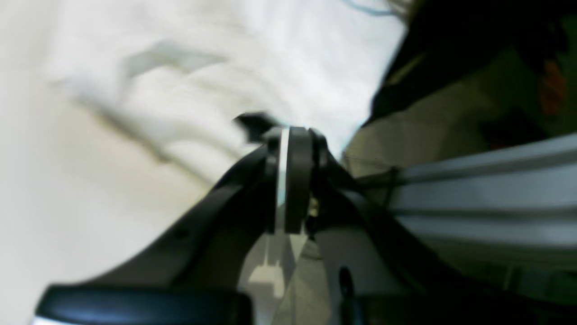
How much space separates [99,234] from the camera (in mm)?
178

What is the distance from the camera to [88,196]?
0.581ft

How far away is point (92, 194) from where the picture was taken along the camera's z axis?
17.8 centimetres

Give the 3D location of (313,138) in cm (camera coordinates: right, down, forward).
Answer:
(0.9, -1.2, 10.6)

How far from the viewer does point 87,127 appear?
18.1 cm

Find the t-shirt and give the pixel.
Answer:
[203,90]

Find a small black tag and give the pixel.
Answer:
(252, 123)

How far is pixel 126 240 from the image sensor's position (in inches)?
7.21

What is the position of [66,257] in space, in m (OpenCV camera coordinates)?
(-0.160, 0.065, 0.170)

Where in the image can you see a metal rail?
(487, 190)

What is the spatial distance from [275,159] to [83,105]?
17.4cm

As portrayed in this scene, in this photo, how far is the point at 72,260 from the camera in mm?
171

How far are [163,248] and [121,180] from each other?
6.41 inches

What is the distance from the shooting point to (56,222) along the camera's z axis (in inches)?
6.64

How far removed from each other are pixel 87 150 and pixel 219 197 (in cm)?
16.5

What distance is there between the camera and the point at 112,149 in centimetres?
18.5

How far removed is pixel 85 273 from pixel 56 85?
0.453 ft
